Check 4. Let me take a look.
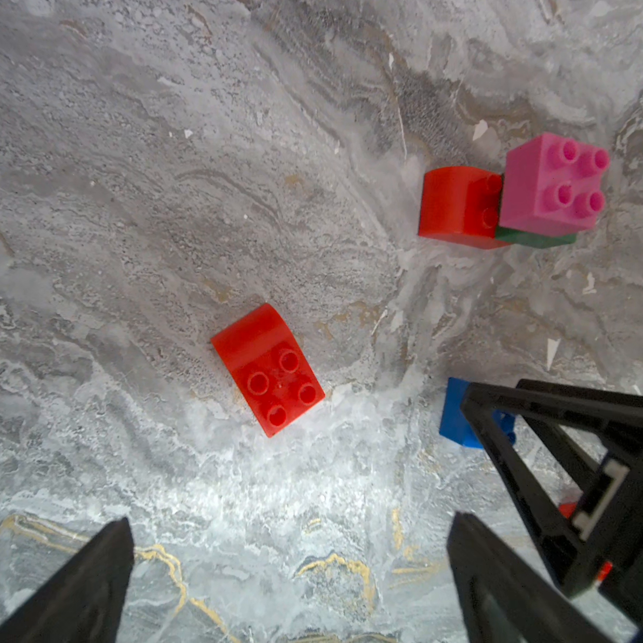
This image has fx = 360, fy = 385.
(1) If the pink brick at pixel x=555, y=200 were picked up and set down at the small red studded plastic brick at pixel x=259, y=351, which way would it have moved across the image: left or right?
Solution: Left
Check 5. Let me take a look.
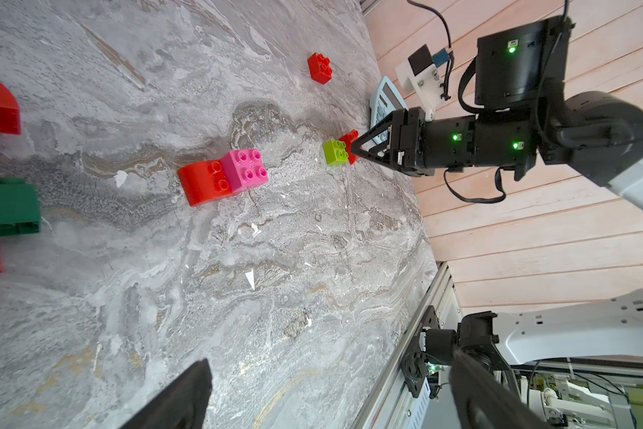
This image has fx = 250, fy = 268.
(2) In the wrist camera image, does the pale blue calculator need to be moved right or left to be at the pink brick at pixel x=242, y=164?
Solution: Left
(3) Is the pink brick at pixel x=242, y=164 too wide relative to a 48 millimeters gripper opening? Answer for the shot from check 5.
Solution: No
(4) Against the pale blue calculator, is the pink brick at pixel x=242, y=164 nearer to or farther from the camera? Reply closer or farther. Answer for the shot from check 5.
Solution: Closer
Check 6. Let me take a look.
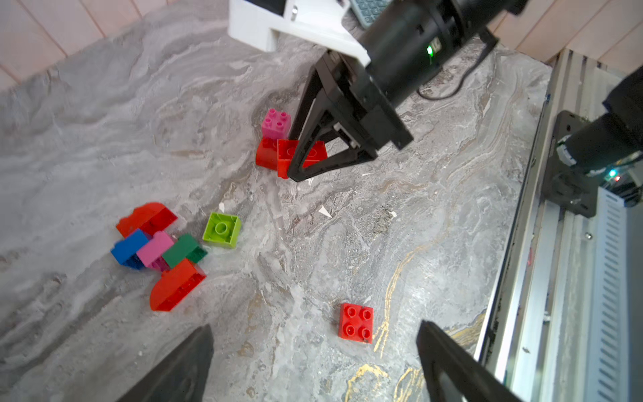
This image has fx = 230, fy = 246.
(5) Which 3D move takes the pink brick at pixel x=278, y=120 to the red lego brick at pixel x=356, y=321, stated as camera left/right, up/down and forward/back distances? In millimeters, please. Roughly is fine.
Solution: 91 millimeters to the right, 215 millimeters down, 70 millimeters back
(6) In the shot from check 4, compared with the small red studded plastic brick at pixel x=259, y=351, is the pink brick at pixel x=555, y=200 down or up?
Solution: Up
